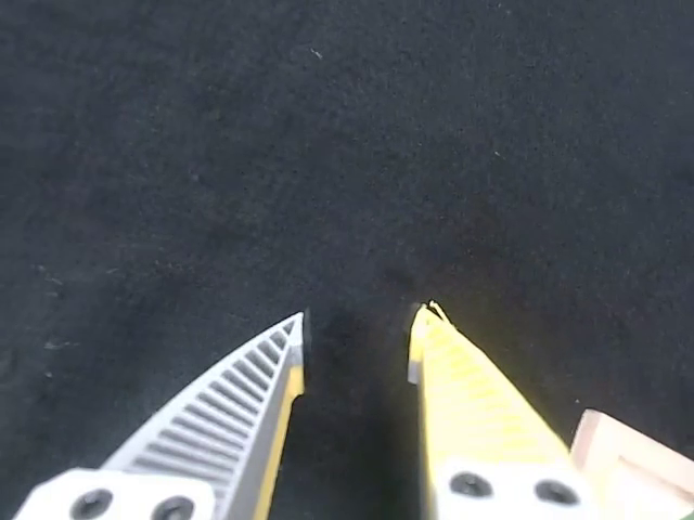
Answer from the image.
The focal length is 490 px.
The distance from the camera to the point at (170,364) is 14.0 centimetres.
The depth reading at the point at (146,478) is 7.4 centimetres.
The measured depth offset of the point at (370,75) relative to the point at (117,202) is 2.5 centimetres.
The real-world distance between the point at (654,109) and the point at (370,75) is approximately 11.9 centimetres.
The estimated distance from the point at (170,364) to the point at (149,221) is 4.2 centimetres.
